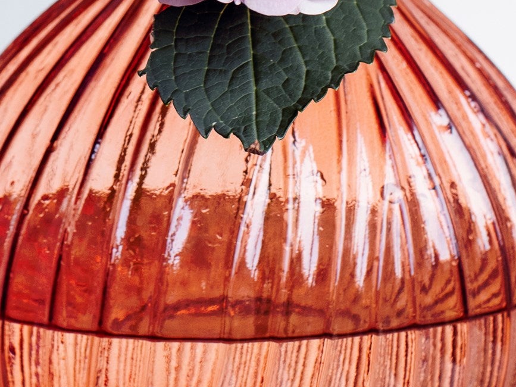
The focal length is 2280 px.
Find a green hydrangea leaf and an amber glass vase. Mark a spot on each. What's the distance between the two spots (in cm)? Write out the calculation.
Green hydrangea leaf: pixel (263, 58), depth ~ 49.1 cm
Amber glass vase: pixel (246, 283), depth ~ 51.6 cm
Gap across the image ~ 5.2 cm
Depth gap = 51.6 - 49.1 = 2.5 cm
Total distance = sqrt(gap across the image**2 + depth gap**2) = sqrt(5.2**2 + 2.5**2) = 5.8 cm
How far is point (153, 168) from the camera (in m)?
0.524
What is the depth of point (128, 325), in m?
0.521
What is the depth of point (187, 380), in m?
0.518
